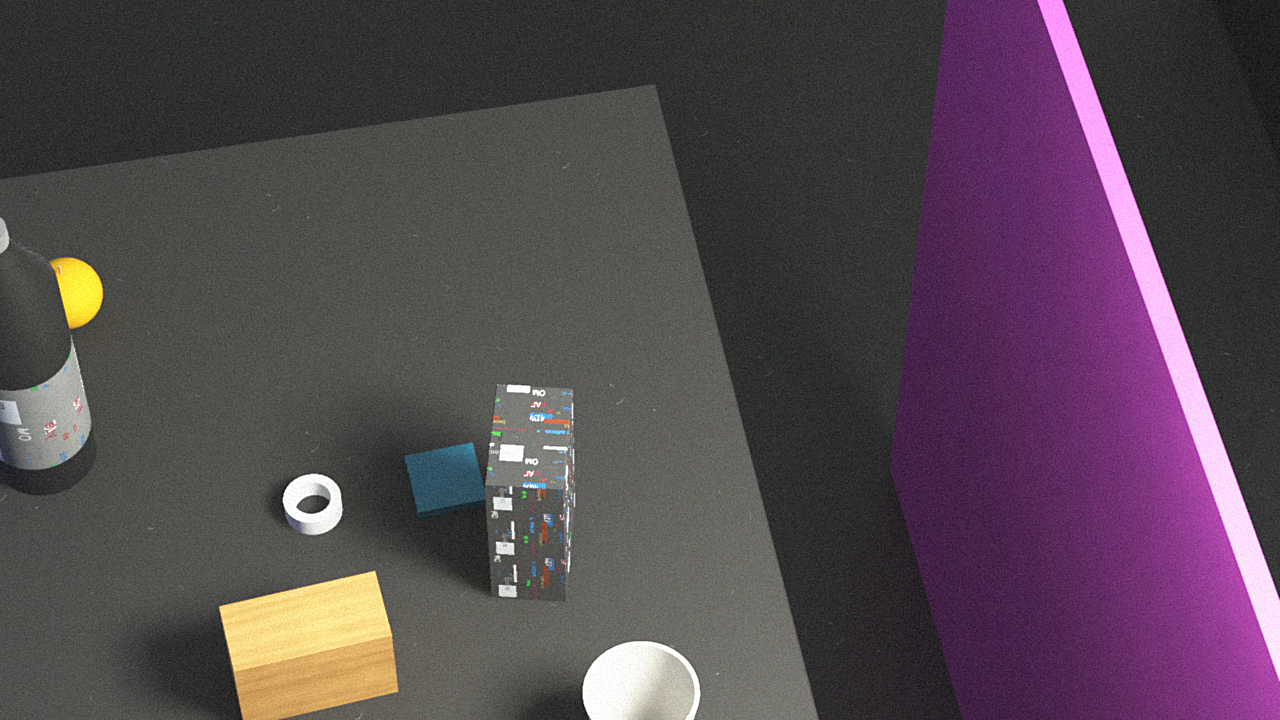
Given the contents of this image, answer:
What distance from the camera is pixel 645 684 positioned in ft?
8.339

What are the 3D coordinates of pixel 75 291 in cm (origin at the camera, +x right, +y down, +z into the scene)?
(-48.9, -5.9, 276.5)

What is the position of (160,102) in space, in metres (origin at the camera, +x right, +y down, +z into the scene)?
(-0.589, -0.316, 3.922)

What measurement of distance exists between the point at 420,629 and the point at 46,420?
1.155 feet

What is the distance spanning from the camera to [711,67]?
155.85 inches

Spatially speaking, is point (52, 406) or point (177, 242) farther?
point (177, 242)

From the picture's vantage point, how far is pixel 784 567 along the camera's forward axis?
3536 mm

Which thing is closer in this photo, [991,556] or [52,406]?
[52,406]

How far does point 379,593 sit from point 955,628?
3.304ft

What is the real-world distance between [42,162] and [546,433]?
150.9 cm

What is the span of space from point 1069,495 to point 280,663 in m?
0.731

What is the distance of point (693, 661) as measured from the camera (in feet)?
8.575

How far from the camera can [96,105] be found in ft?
12.856

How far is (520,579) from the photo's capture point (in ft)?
8.599

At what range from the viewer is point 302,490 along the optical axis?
2695 mm

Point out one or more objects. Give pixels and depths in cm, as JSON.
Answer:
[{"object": "block", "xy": [310, 648], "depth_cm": 251.5}, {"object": "tile", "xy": [445, 480], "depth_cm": 270.4}]

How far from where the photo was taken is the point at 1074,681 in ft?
9.485
